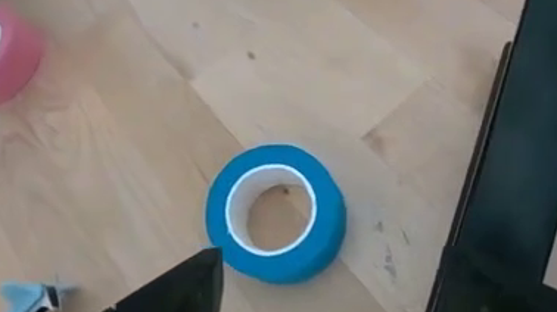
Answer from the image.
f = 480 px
From the camera's viewpoint, would 'go left of the stapler located at (517,196)' be a good hint for finding the blue tape roll located at (274,211)?
yes
Before grasping, the arm should get the stapler located at (517,196) into the image centre. Should the camera yaw left or right?
right
